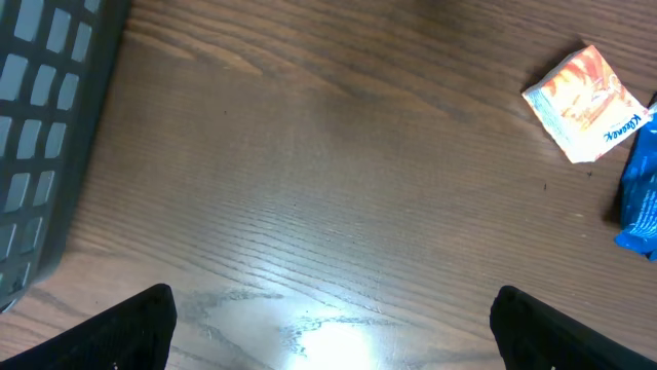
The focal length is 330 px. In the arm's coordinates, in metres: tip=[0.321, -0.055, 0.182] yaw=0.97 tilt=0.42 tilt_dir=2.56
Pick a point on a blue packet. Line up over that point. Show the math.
Blue packet: pixel (638, 236)
Spot straight below the gripper: (331, 216)
Error right in the picture ≈ 0.256 m
Error up in the picture ≈ -0.013 m
Picture right, in the arm's axes = (cos(yaw), sin(yaw)) = (cos(0.97), sin(0.97)) = (0.565, 0.825)
Picture up, in the arm's axes = (-sin(yaw), cos(yaw)) = (-0.825, 0.565)
Move = error right · picture right + error up · picture up = 0.256 · (0.565, 0.825) + (-0.013) · (-0.825, 0.565) = (0.155, 0.204) m
Target = tip + move = (0.321, -0.055) + (0.155, 0.204) = (0.476, 0.149) m
Length of the move = √(0.155² + 0.204²) = 0.256 m
Lined up before moving (within 0.02 m)? 0.256 ≥ 0.02, so no
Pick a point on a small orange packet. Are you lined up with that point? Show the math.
Small orange packet: pixel (589, 112)
Spot straight below the gripper: (331, 216)
Error right in the picture ≈ 0.195 m
Error up in the picture ≈ 0.085 m
Picture right, in the arm's axes = (cos(yaw), sin(yaw)) = (cos(0.97), sin(0.97)) = (0.565, 0.825)
Picture up, in the arm's axes = (-sin(yaw), cos(yaw)) = (-0.825, 0.565)
Move = error right · picture right + error up · picture up = 0.195 · (0.565, 0.825) + 0.085 · (-0.825, 0.565) = (0.040, 0.209) m
Target = tip + move = (0.321, -0.055) + (0.040, 0.209) = (0.361, 0.154) m
Length of the move = √(0.040² + 0.209²) = 0.213 m
Lined up (within 0.02 m)? 0.213 ≥ 0.02, so no
